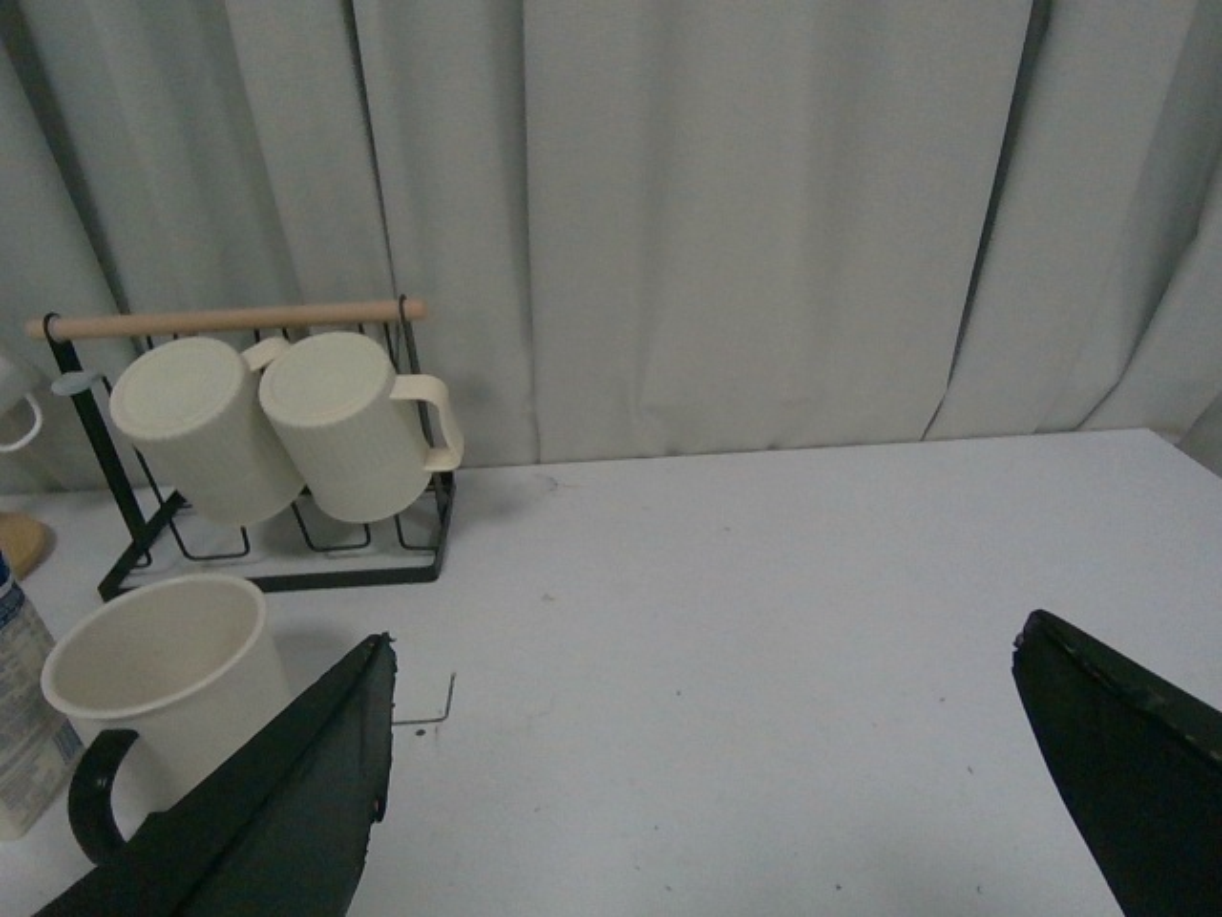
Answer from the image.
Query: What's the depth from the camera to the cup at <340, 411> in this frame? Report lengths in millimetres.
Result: That's 419 mm.
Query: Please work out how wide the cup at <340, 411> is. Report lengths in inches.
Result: Around 3.7 in, I'd say.
